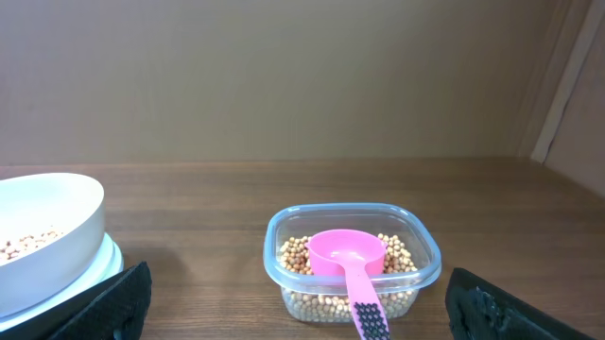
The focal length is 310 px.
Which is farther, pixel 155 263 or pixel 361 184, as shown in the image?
pixel 361 184

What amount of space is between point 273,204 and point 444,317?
0.903 ft

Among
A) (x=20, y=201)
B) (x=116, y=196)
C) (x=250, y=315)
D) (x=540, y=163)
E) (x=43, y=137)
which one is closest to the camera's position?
(x=250, y=315)

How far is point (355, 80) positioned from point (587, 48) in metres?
0.422

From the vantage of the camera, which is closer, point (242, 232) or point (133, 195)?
point (242, 232)

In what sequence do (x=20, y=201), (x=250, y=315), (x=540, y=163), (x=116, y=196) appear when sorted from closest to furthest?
(x=250, y=315) → (x=20, y=201) → (x=116, y=196) → (x=540, y=163)

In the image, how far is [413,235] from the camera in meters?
0.313

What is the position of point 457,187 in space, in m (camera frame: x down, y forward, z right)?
(0.032, 0.535, 0.276)

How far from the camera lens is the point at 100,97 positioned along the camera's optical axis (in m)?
0.560

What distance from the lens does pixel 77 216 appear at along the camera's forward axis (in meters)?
0.345

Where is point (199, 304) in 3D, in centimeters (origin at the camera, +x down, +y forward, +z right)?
(13.7, 31.0, -10.1)

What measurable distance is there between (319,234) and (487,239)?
246mm

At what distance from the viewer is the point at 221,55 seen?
541 mm

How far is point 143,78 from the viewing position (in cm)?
55.0

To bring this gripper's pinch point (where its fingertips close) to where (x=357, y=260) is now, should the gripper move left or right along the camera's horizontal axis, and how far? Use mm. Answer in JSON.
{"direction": "right", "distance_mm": 60}

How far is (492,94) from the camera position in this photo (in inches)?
23.69

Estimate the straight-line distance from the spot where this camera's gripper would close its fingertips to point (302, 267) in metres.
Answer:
0.229

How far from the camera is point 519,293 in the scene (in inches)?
12.75

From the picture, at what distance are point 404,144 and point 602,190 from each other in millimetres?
338

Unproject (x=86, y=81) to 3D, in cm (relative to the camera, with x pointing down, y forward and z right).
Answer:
(-15.8, 54.7, -38.3)

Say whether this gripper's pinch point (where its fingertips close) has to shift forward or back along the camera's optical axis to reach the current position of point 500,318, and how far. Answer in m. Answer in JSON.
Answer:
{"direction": "back", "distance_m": 0.024}

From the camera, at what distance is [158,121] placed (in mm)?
585

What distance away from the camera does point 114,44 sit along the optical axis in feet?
1.715

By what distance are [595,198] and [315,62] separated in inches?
20.70

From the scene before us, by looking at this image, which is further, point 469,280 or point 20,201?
point 20,201

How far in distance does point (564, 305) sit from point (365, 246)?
0.212 meters

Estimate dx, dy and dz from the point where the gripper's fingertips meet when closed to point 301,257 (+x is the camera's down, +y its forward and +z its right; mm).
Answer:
(58, 228, 2)
